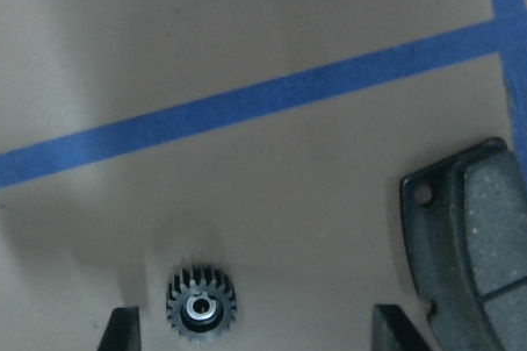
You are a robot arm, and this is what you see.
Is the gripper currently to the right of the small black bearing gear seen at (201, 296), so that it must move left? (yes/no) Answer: yes
